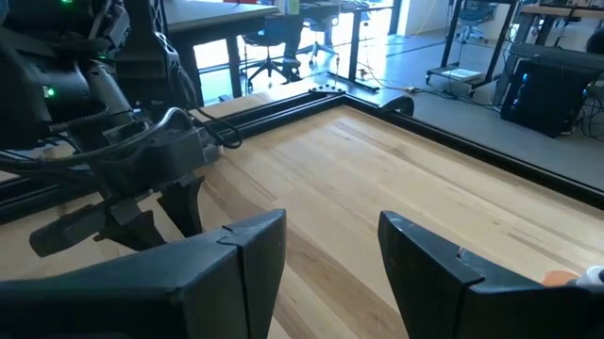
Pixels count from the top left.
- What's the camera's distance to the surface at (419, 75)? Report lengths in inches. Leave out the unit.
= 137.5
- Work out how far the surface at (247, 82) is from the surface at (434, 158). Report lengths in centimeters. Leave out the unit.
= 285.3
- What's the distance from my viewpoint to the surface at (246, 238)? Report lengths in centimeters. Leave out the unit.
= 7.2
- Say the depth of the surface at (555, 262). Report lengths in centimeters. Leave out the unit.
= 32.6
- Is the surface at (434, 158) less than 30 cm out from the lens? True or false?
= false
